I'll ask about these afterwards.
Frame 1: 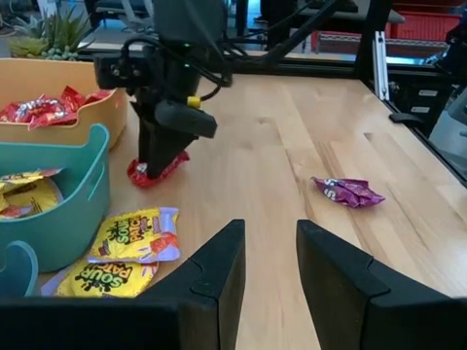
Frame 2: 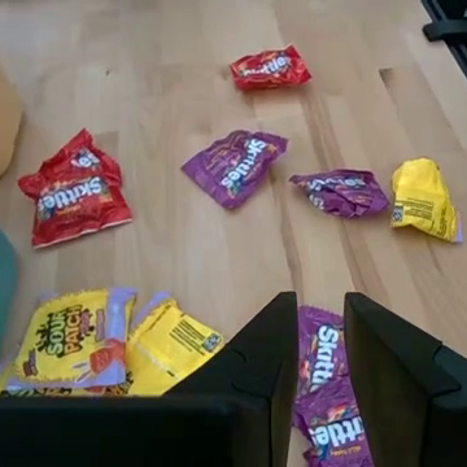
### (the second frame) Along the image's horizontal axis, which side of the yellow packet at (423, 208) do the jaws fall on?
Left.

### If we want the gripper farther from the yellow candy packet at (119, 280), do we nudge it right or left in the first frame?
Right.

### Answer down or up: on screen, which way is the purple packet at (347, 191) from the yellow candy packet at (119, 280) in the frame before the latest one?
Up.

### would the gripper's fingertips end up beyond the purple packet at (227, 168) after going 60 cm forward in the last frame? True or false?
True.

